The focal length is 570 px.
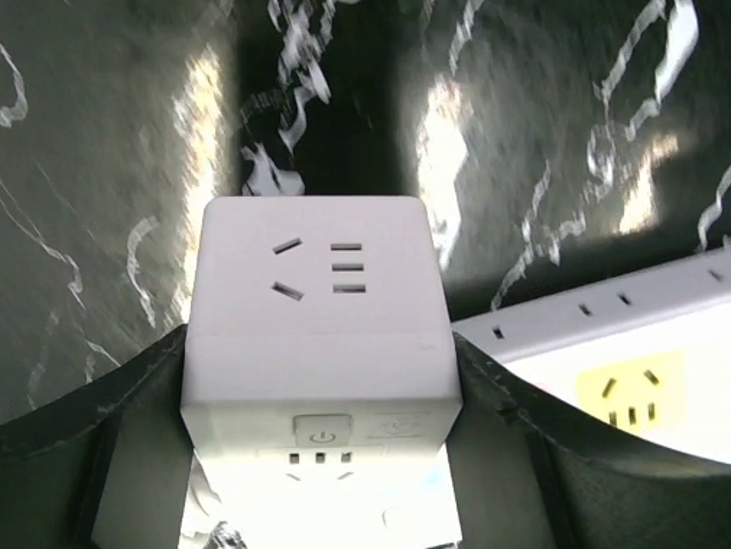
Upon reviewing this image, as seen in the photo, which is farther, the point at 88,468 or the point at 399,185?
the point at 399,185

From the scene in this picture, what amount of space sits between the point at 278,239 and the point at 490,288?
0.092 meters

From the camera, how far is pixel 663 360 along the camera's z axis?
18.1 cm

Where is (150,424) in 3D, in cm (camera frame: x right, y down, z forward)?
(-3.8, 2.6, 9.7)

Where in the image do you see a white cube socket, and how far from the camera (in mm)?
(322, 304), 125 mm

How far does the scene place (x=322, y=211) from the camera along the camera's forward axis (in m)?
0.144

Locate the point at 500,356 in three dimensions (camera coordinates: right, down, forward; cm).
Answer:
(4.2, 2.6, 17.9)

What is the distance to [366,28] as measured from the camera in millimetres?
161

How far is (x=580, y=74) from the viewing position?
0.171 m

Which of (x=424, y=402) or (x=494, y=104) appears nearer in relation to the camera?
(x=424, y=402)

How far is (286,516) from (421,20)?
0.472 ft

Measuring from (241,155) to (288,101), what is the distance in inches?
0.87

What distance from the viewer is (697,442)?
0.198 m

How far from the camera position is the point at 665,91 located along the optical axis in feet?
0.573

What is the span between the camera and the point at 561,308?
0.192 metres

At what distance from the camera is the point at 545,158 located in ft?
0.595

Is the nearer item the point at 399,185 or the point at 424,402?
the point at 424,402

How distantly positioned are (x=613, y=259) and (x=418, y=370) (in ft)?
0.373
